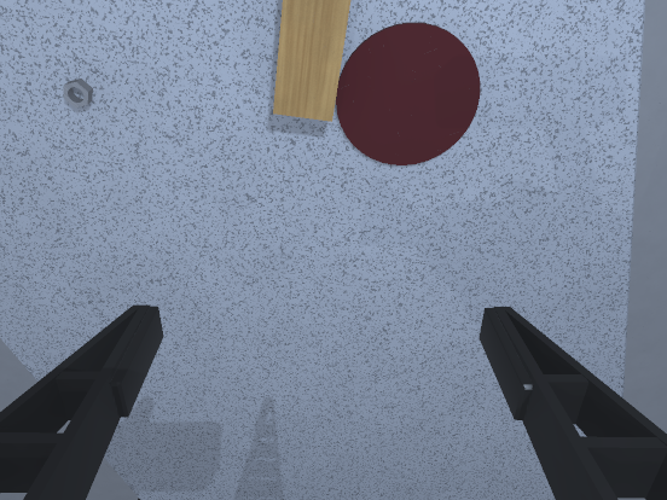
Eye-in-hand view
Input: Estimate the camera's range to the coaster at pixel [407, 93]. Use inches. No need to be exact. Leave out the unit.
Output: 14
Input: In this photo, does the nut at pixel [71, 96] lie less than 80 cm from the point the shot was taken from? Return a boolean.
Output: True
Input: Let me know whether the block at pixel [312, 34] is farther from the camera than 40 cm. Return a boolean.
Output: False
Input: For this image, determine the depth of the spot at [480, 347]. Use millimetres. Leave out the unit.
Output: 482
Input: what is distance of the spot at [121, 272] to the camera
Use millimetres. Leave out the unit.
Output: 431
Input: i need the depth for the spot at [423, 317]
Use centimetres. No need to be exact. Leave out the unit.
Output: 46
